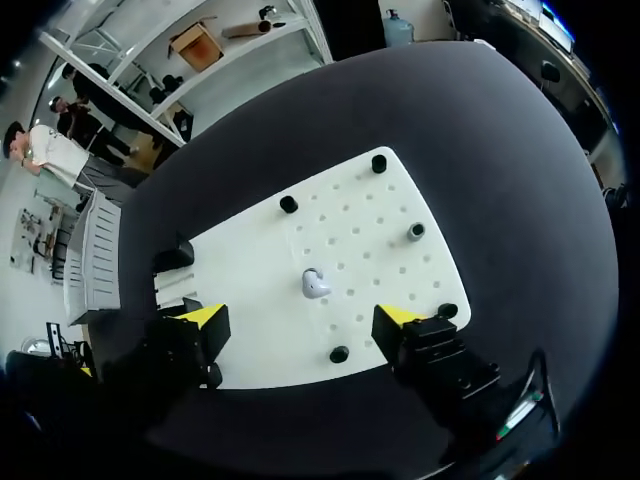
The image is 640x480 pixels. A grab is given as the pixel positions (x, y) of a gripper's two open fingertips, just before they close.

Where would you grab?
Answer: [[303, 303], [337, 269]]

